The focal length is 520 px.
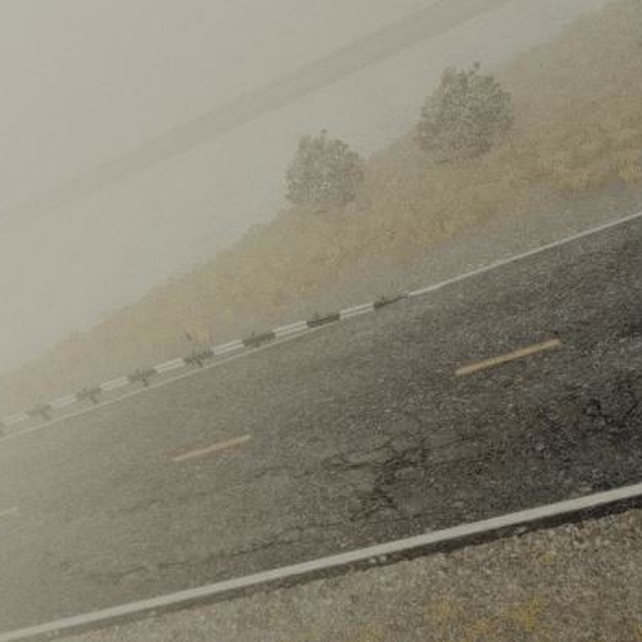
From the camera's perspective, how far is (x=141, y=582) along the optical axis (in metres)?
10.8

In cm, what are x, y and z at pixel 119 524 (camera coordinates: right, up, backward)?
(-503, -506, -1221)

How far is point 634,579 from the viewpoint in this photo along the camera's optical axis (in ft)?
28.4

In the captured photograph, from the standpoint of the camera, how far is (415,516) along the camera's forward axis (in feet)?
33.6

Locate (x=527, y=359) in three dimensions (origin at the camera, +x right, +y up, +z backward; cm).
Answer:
(442, -84, -1221)

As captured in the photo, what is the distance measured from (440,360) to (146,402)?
350 inches

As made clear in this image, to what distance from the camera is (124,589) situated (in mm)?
10858

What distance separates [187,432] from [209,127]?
32.3 metres

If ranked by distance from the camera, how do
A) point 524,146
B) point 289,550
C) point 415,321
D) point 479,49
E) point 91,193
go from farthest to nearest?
point 91,193 → point 479,49 → point 524,146 → point 415,321 → point 289,550

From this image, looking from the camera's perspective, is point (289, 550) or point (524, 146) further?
point (524, 146)

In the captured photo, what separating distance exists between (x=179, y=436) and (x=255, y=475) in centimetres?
306

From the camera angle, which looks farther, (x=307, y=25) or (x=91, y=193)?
(x=307, y=25)

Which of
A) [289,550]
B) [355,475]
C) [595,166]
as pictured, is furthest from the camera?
[595,166]

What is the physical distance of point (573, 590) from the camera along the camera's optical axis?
28.7 feet

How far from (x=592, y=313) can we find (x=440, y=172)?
9.83m

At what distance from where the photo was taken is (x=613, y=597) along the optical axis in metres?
8.53

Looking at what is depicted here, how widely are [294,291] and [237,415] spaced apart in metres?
5.31

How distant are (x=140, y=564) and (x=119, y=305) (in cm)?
1455

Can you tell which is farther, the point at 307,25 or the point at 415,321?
the point at 307,25

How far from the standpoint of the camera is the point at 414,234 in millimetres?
18261

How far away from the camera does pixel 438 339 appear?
13.6 metres
